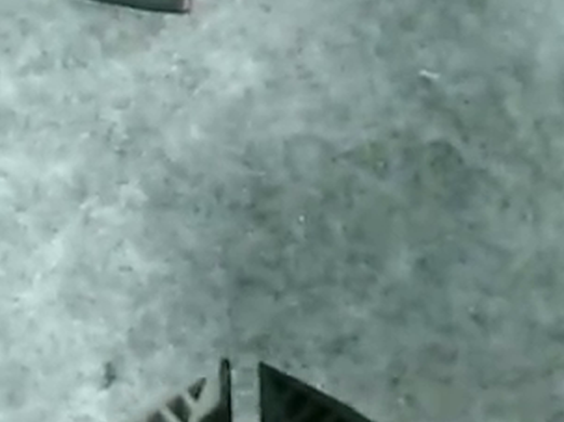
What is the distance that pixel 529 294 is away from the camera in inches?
4.35

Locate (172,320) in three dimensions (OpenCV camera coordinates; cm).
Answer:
(-1.5, 1.5, 11.8)

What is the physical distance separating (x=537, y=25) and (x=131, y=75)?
5.4cm

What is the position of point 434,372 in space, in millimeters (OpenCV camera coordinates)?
(21, 22, 113)

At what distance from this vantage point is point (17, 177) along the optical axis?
0.394ft

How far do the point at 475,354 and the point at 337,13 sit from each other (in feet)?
0.160

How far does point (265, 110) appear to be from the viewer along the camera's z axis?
4.51 inches

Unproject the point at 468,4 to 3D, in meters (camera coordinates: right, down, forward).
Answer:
(0.024, -0.027, 0.110)

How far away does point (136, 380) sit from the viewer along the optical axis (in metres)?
0.119

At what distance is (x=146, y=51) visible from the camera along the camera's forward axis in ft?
0.382

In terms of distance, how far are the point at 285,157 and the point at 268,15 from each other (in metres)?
0.019

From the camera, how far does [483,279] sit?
111mm

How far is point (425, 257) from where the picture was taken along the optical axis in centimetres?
11.2

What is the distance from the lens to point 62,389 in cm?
12.0

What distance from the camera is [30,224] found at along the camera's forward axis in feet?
0.394

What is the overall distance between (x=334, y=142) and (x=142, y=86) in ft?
0.089
